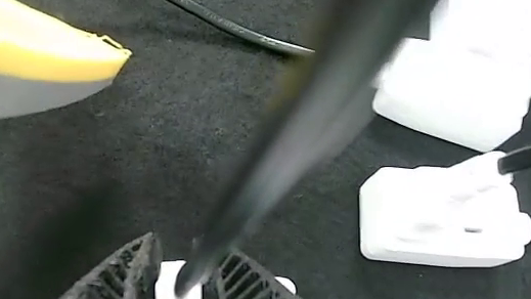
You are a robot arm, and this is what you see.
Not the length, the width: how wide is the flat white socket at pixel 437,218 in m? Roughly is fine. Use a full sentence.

The flat white socket at pixel 437,218 is approximately 0.03 m in width.

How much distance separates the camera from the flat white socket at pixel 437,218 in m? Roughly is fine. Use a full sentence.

The image puts the flat white socket at pixel 437,218 at a depth of 0.14 m.

